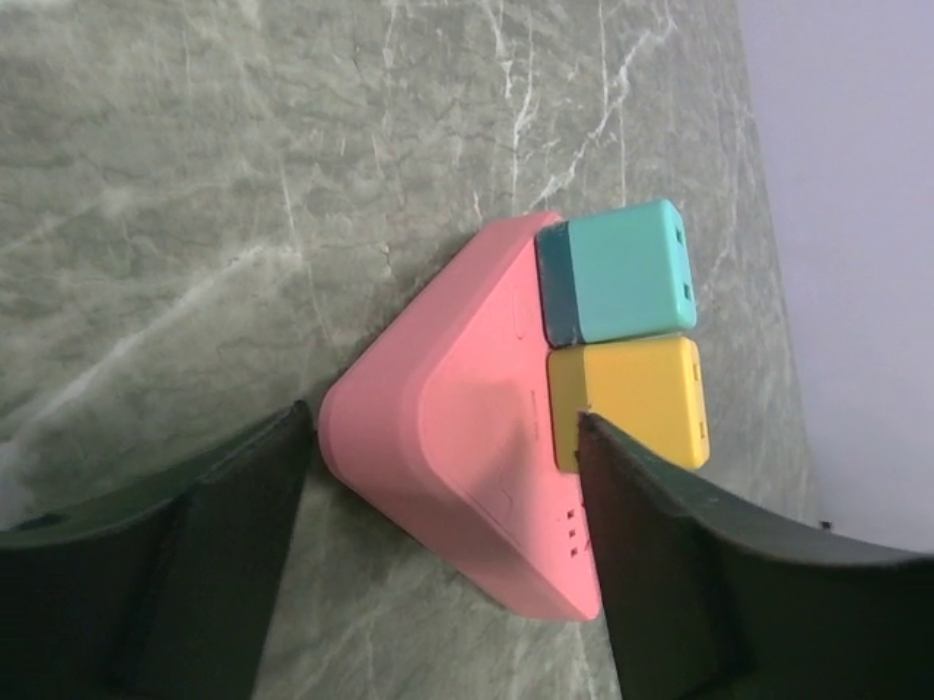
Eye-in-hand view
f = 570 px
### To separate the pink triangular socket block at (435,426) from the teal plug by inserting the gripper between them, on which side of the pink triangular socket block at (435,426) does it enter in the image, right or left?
right

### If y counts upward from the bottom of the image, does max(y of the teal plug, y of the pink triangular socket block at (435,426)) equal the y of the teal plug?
yes

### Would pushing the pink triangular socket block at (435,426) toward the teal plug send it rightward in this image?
yes

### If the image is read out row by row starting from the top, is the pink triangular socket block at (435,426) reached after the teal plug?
yes

